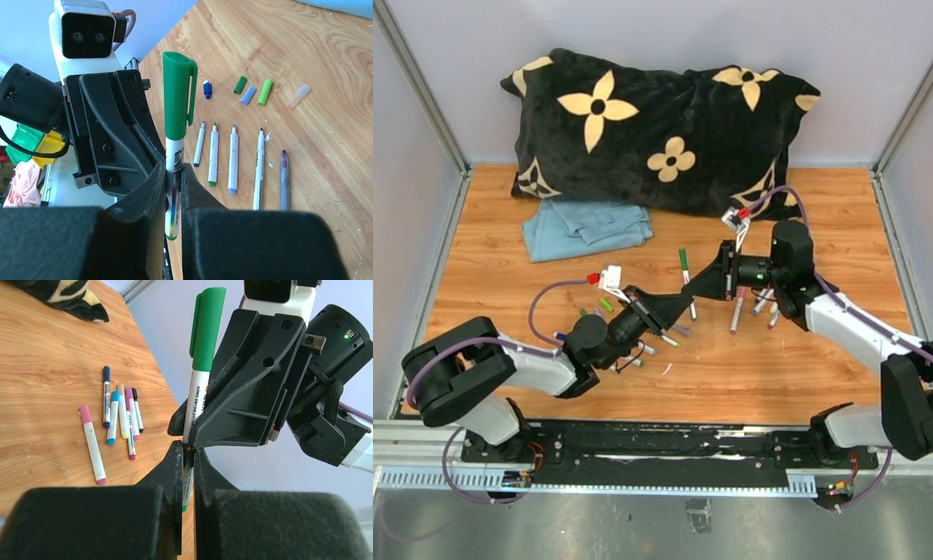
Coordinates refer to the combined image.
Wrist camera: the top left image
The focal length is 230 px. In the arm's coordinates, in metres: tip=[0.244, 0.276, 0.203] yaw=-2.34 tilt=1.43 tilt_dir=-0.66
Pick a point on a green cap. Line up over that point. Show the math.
Green cap: at (177, 93)
Where the gripper would land: (277, 215)
Gap right in the picture ~ 0.043 m, after correcting for the viewing angle (in raw pixels, the point is left of the landing spot)
Gap up in the picture ~ 0.009 m
Picture right, in the arm's axes = (cos(yaw), sin(yaw)) = (cos(-2.34), sin(-2.34)) = (-0.696, -0.718)
Picture up, in the arm's axes = (-sin(yaw), cos(yaw)) = (0.718, -0.696)
Move = gap right * picture right + gap up * picture up = 0.043 * (-0.696, -0.718) + 0.009 * (0.718, -0.696) = (-0.023, -0.037) m
Goal = tip + move = (0.244, 0.276) + (-0.023, -0.037) = (0.221, 0.239) m
Length of the move = sqrt((-0.023)**2 + (-0.037)**2) = 0.044 m
Lined up to begin with (within 0.02 m)? 0.044 >= 0.02, so no
